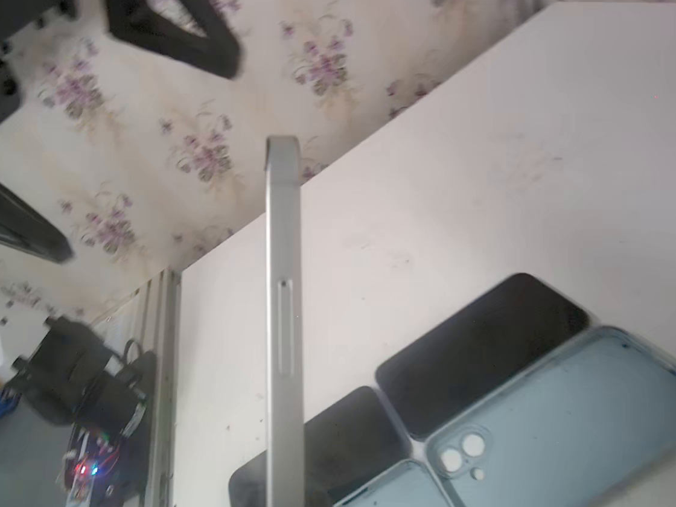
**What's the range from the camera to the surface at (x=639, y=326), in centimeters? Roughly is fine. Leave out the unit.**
29

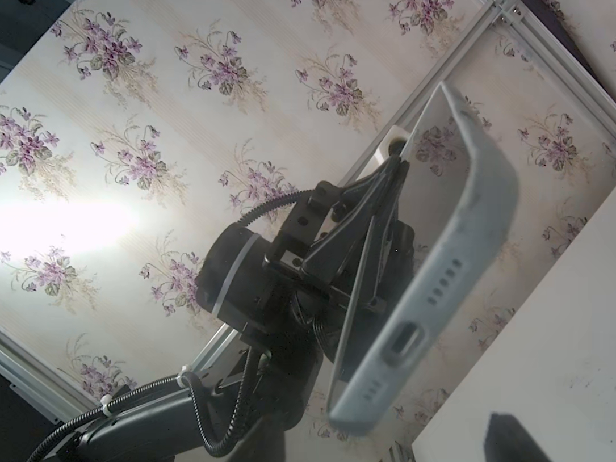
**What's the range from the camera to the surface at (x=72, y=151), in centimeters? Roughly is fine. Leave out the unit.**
76

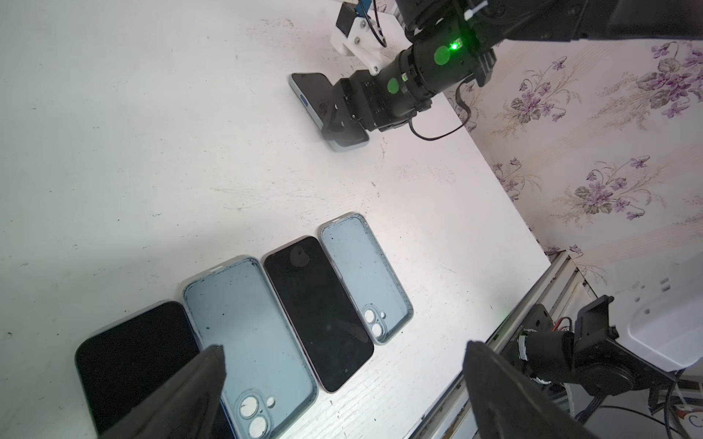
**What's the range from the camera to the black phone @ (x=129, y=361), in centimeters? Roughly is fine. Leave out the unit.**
19

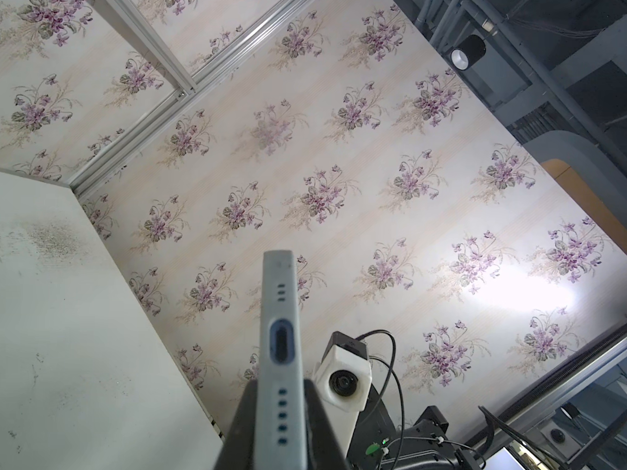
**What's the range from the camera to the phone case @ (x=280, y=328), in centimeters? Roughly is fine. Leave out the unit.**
8

